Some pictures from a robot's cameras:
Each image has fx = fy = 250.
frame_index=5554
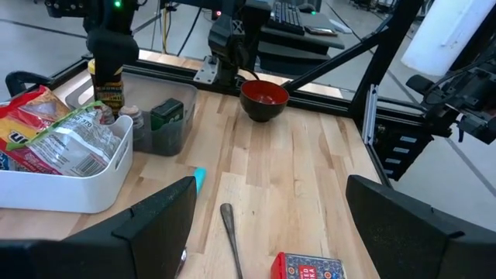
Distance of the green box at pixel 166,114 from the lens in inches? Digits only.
16.3

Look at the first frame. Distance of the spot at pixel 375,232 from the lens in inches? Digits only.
3.4

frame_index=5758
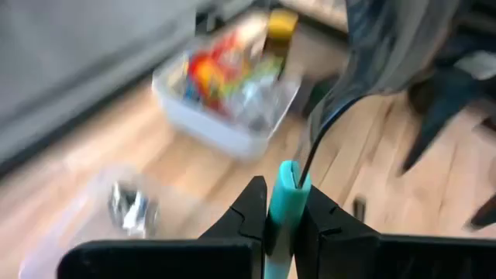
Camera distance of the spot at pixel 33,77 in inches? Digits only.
17.2

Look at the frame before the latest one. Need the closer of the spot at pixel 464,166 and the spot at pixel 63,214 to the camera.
spot at pixel 63,214

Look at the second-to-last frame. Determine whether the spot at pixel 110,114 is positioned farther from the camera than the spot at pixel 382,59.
no

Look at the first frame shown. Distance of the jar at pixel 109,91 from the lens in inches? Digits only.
17.4

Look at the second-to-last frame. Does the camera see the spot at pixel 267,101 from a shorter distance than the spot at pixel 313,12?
yes

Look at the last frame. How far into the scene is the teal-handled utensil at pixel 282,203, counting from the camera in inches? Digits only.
3.0

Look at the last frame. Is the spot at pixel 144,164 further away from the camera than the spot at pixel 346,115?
no

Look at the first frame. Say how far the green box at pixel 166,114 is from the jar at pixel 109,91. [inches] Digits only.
4.8

